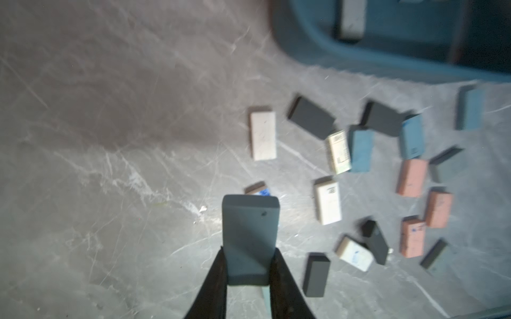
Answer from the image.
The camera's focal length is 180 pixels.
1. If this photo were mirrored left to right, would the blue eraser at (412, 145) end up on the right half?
No.
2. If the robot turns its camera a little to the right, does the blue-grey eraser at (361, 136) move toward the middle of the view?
Yes.
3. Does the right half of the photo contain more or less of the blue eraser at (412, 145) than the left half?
More.
